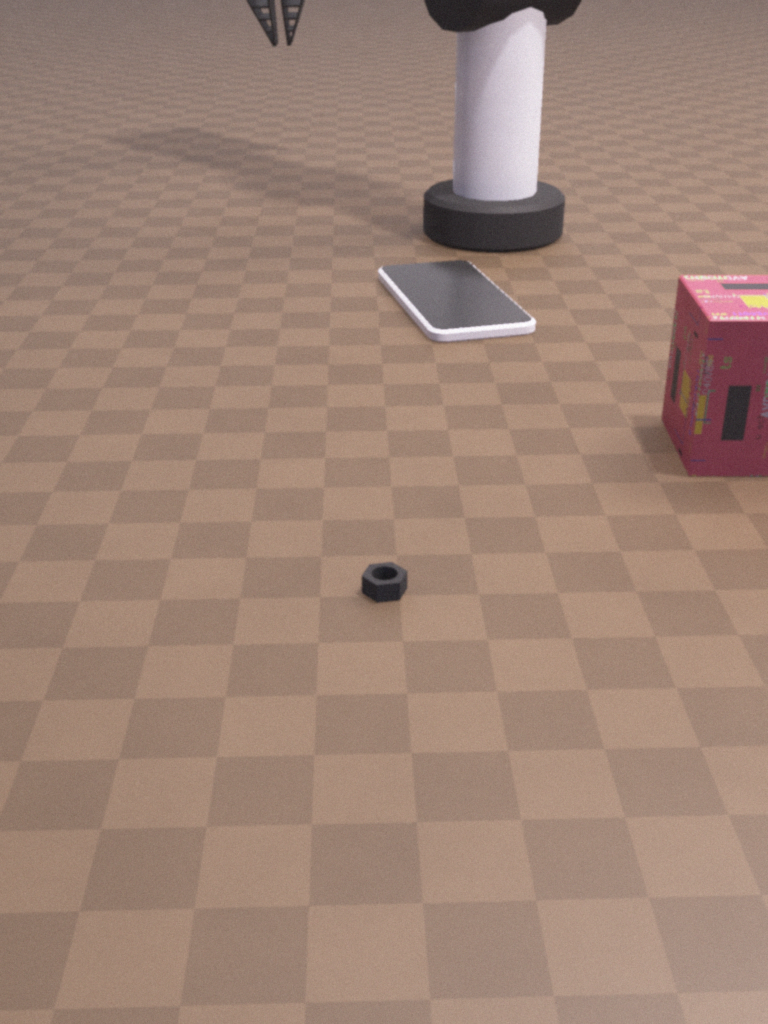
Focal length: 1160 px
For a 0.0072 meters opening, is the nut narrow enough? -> No.
